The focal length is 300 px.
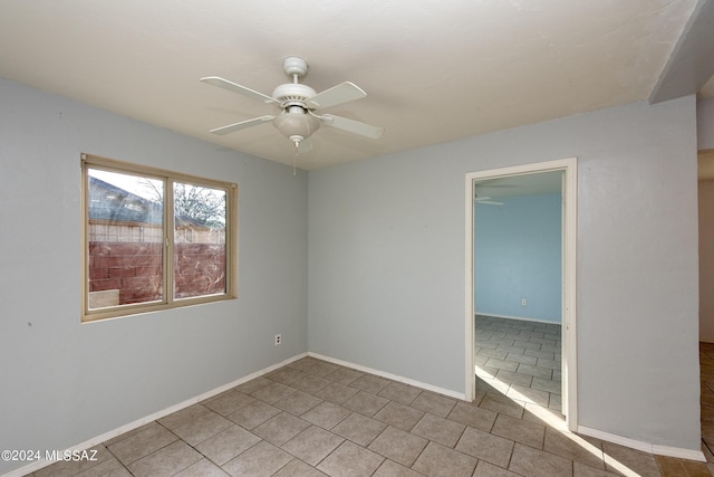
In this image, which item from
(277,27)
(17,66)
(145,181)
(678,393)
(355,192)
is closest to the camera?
(277,27)

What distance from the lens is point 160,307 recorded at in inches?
106

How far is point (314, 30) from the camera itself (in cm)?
143

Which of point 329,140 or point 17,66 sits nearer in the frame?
point 17,66

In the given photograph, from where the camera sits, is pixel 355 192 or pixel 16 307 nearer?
pixel 16 307

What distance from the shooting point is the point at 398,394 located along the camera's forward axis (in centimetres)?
300

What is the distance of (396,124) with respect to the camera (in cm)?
256

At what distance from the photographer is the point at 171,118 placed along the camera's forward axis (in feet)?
8.07

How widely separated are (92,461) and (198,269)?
1570mm

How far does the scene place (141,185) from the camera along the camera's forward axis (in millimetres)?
2625

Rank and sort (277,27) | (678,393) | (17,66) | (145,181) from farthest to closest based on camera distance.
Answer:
(145,181)
(678,393)
(17,66)
(277,27)

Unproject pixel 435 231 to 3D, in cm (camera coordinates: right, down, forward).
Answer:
(80, -7, 309)

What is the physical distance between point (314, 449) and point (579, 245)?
251 centimetres

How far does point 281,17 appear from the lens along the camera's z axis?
1.35 metres

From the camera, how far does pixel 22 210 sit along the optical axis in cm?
196

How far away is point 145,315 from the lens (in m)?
2.54

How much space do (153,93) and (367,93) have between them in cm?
144

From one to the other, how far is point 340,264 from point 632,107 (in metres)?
2.99

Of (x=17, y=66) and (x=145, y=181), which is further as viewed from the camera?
(x=145, y=181)

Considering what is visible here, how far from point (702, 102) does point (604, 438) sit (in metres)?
2.52

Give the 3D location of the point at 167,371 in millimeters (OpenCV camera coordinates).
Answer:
(-1653, 1160, 2660)

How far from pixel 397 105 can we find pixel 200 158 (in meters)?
1.96

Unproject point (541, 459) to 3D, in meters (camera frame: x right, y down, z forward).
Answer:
(1.25, 1.50, 2.07)
